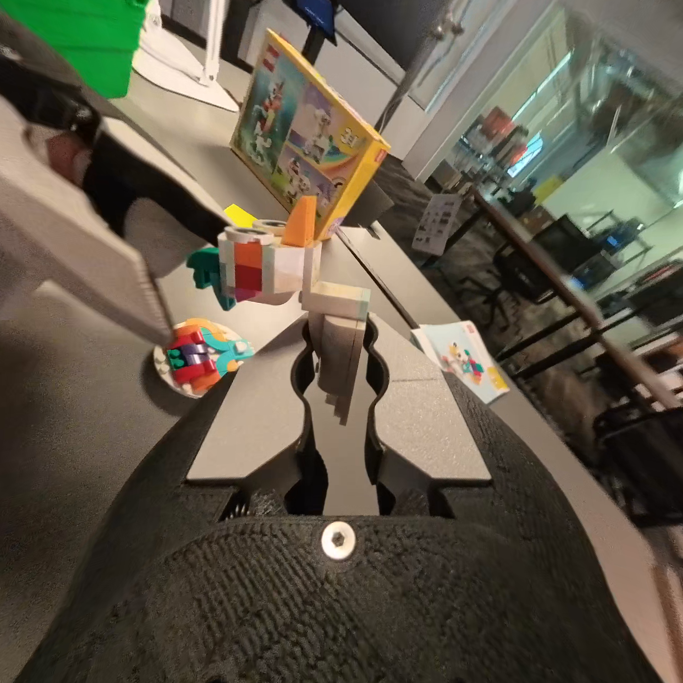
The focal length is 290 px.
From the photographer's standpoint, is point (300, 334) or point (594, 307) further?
point (594, 307)

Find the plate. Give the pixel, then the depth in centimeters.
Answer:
[203, 354], 19.8 centimeters

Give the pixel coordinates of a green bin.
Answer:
(81, 40)

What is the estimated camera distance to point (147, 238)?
0.152 meters

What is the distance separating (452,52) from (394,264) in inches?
199.41

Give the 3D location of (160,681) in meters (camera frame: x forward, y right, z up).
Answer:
(0.037, -0.023, -0.044)

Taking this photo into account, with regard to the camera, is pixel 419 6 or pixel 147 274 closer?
pixel 147 274

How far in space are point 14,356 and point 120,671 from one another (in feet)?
0.621

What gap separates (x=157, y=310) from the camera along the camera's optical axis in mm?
84

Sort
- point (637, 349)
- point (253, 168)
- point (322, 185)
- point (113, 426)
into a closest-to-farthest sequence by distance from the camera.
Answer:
point (113, 426) → point (322, 185) → point (253, 168) → point (637, 349)

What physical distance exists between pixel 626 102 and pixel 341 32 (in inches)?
173.41

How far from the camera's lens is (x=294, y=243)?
10.1 centimetres

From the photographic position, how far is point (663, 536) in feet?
7.223

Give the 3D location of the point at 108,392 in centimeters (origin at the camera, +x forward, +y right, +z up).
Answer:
(16.7, -13.6, -3.0)

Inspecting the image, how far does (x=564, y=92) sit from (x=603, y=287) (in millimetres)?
3358

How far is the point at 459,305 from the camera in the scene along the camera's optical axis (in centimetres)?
258.1

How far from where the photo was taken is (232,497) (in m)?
0.061

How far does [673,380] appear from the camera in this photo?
3872 millimetres

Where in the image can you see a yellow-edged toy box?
(306,140)

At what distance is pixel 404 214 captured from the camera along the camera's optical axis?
3.280m
